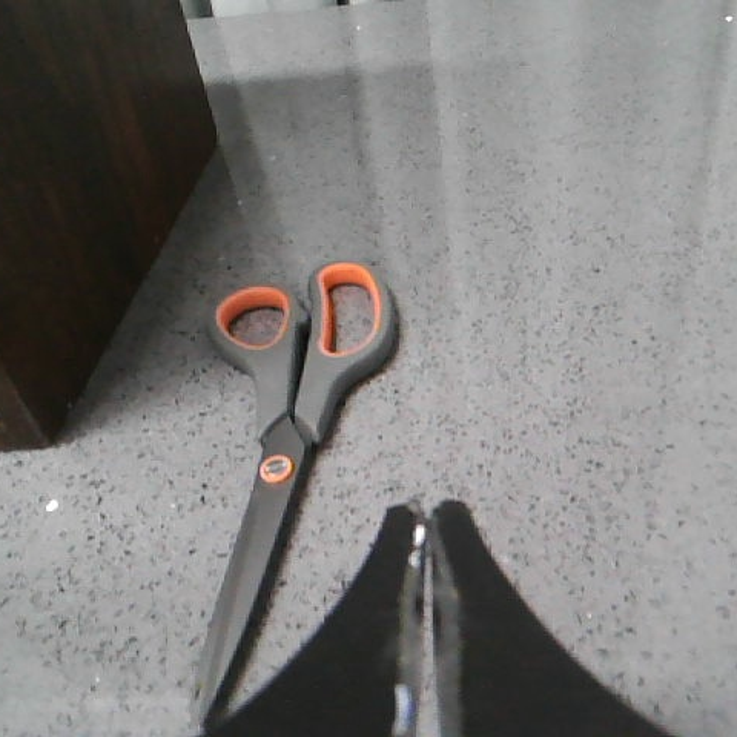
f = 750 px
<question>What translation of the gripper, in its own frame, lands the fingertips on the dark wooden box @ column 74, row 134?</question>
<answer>left by 13.5 cm, up by 4.7 cm, forward by 21.1 cm</answer>
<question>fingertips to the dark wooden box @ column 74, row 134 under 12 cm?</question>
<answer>no</answer>
